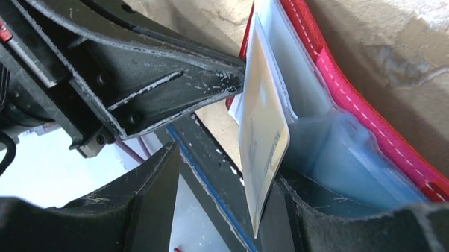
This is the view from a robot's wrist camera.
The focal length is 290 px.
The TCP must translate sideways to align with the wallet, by 4 cm right.
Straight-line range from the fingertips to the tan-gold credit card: 5 cm.
